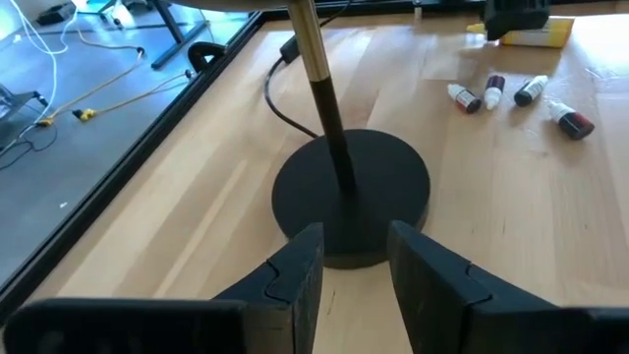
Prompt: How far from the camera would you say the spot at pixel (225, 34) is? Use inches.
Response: 112.5

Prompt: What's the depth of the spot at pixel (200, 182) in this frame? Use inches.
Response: 15.5

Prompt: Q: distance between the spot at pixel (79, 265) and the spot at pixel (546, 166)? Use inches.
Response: 19.6

